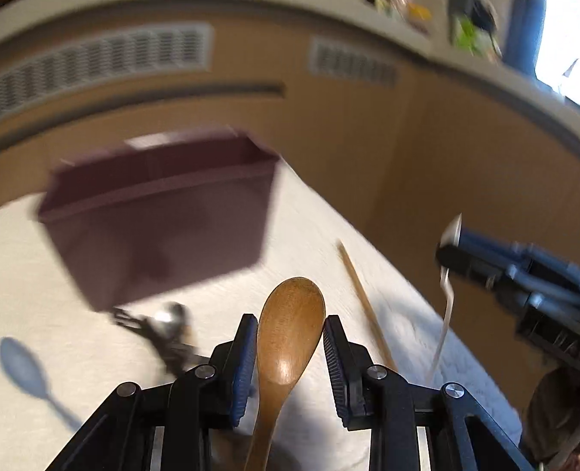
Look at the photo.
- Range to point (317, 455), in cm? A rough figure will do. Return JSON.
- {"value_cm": 13}
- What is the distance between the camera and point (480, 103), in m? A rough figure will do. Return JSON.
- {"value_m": 0.46}
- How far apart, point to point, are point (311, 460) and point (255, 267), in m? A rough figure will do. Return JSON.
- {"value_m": 0.18}
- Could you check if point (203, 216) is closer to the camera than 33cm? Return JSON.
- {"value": true}
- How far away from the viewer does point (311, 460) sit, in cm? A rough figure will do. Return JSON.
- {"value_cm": 13}
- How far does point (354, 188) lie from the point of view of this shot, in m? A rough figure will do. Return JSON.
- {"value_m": 0.76}
